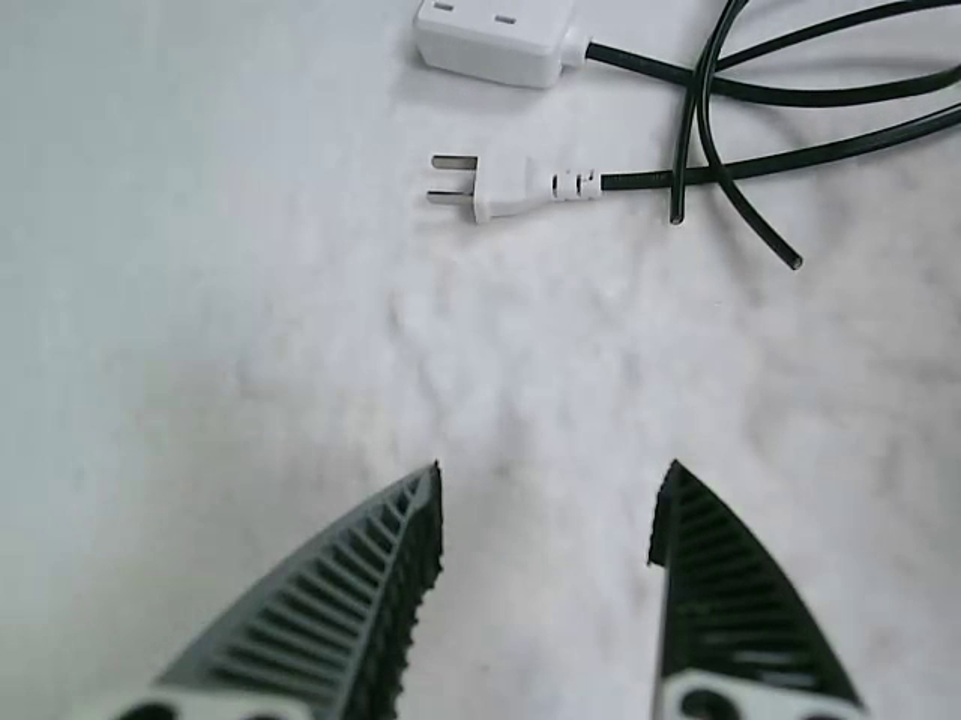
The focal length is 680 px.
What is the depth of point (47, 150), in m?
0.269
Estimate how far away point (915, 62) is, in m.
0.198
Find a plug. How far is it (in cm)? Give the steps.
Location: (502, 41)
Endpoints: (416, 44), (587, 44)
Size in the image = 587 - 416 = 171 px
Real size ≈ 5.6 cm
Depth = focal length * real size / size in the image = 680 * 5.6 / 171 = 22.3 cm
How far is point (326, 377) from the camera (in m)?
0.207
